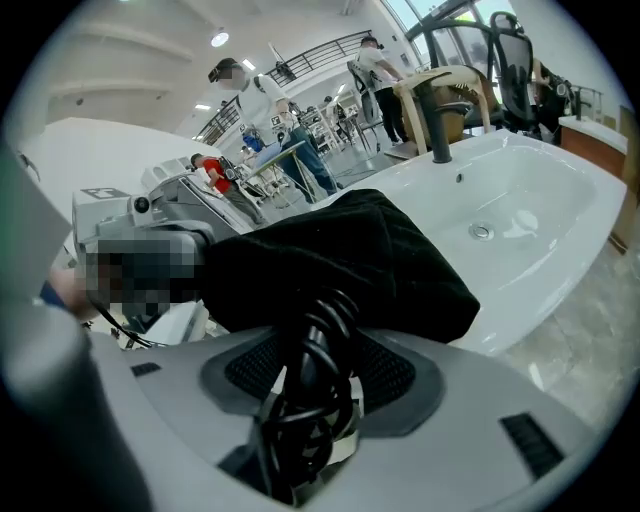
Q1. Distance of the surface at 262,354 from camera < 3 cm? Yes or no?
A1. No

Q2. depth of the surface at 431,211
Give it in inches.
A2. Roughly 10.8 in

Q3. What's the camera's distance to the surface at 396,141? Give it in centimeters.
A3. Roughly 181.6 cm

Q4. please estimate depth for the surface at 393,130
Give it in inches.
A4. Roughly 65.8 in

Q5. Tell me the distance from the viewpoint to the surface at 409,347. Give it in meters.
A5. Roughly 0.063 m

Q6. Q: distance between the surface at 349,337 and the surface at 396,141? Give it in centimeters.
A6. Roughly 267.5 cm

